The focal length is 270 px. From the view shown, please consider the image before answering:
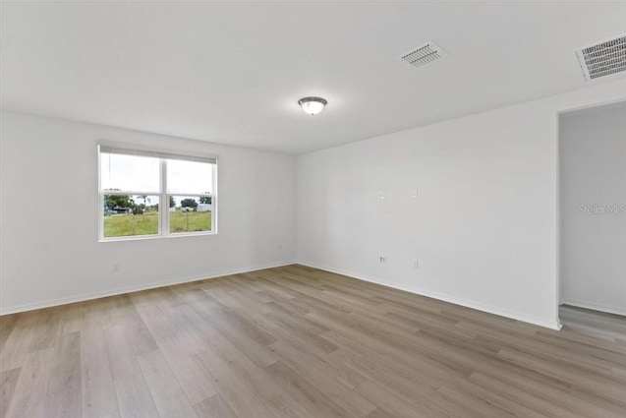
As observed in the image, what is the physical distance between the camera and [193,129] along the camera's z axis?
4.24m

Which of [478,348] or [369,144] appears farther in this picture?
[369,144]

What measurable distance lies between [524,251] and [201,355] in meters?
3.72

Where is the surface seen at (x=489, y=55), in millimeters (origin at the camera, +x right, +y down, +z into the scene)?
(1458, -1262, 2196)

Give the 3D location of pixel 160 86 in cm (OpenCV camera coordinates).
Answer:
(-156, -126, 273)

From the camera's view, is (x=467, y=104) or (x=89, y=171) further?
(x=89, y=171)

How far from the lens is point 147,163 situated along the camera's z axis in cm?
451

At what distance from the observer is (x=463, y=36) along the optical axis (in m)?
1.95

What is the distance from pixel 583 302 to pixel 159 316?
5.64m

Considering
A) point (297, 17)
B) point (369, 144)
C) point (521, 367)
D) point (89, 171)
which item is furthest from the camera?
point (369, 144)

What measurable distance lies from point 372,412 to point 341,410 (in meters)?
0.21

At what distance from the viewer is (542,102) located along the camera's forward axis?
307 cm

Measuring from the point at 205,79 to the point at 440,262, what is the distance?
12.5 feet

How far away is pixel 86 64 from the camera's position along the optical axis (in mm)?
2331

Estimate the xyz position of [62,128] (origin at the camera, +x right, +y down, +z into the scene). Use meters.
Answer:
(-3.51, -1.13, 3.76)

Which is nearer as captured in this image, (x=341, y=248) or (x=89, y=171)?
(x=89, y=171)

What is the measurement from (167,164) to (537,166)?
5415 millimetres

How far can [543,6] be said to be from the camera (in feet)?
5.45

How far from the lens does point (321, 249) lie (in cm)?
587

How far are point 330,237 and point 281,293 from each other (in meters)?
1.86

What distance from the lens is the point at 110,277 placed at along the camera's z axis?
161 inches

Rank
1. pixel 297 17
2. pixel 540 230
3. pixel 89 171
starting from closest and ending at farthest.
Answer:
pixel 297 17 → pixel 540 230 → pixel 89 171

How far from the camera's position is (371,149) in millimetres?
4892
